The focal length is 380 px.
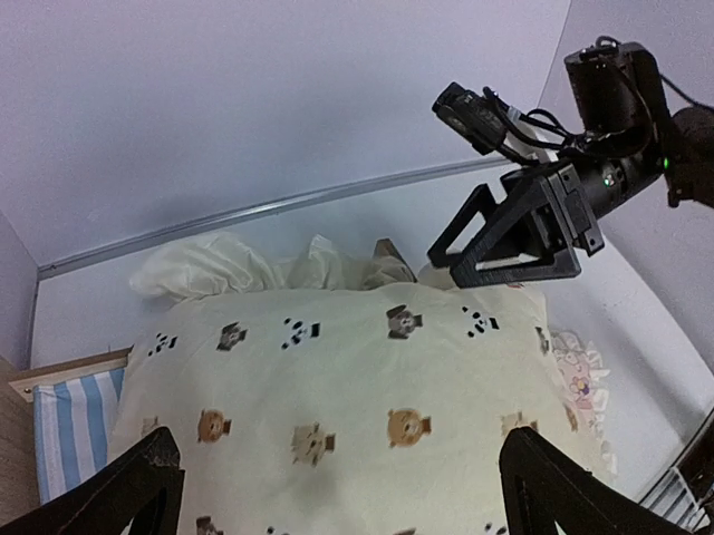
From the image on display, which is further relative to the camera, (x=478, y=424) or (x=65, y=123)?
(x=65, y=123)

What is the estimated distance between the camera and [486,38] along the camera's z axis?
61.4 centimetres

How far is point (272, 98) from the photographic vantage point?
0.566m

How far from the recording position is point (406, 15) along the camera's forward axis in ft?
1.744

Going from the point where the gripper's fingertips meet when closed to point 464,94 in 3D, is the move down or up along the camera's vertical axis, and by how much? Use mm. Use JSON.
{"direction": "up", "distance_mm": 163}

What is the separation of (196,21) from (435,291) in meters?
0.470

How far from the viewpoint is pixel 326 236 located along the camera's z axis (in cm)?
64.9

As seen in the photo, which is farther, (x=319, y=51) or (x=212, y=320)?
(x=319, y=51)

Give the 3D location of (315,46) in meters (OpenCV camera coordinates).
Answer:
(-0.048, -0.335, 0.525)

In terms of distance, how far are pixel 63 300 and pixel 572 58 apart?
747 millimetres

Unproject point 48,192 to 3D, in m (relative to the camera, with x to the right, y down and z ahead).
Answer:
(-0.502, -0.117, 0.497)

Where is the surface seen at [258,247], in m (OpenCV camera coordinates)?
(-0.147, -0.023, 0.624)

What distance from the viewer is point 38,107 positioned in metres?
0.398

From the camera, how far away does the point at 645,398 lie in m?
0.455

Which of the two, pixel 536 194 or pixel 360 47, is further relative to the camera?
pixel 360 47

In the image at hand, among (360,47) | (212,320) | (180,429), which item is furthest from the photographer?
(360,47)

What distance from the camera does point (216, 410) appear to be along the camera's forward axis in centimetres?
26.4

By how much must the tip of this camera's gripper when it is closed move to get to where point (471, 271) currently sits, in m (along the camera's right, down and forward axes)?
(0.071, -0.047, 0.115)

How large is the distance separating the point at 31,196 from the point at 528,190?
70.4 centimetres

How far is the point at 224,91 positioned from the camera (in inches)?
20.66

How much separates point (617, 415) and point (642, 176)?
419 millimetres

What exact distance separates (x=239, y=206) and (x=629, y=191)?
63.1 cm

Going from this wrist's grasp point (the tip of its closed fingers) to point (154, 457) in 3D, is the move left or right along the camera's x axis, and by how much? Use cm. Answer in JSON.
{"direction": "left", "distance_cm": 4.9}

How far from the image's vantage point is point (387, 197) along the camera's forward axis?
725 millimetres

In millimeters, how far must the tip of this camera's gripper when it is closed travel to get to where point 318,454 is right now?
161

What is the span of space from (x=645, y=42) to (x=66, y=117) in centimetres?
101.0

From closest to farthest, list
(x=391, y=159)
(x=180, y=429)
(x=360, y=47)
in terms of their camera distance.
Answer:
(x=180, y=429), (x=360, y=47), (x=391, y=159)
